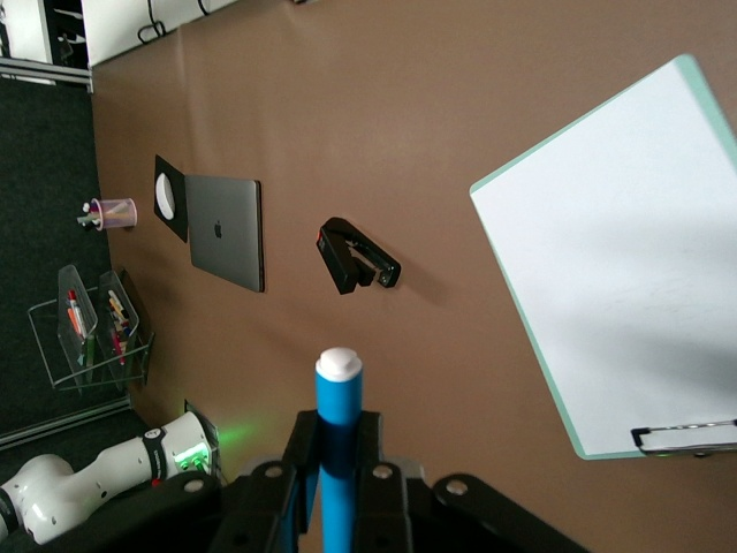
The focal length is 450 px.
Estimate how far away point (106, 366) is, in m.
1.516
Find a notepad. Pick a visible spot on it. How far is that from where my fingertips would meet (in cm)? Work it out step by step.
Where the fingertips would meet: pixel (342, 441), depth ≈ 16.4 cm
Notepad: pixel (610, 221), depth ≈ 39.8 cm
Forward = object depth - fingertip depth = 39.8 - 16.4 = 23.4 cm
Right of the fingertips ≈ 22.6 cm
Down from the fingertips ≈ -11.1 cm
Total distance = sqrt(forward^2 + right^2 + down^2) = sqrt(23.4^2 + 22.6^2 + (-11.1)^2) = 34.4 cm
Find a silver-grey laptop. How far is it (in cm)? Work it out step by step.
Location: (223, 206)
Edges: (222, 177), (226, 278)
Apparent size = sqrt((226 - 222)^2 + (278 - 177)^2) = 101 px
True size ≈ 20.9 cm
Distance = focal length * true size / apparent size = 450 * 20.9 / 101 = 93.1 cm
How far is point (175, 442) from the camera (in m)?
1.119
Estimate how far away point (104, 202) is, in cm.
128.3
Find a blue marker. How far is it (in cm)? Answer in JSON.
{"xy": [339, 368], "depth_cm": 14.4}
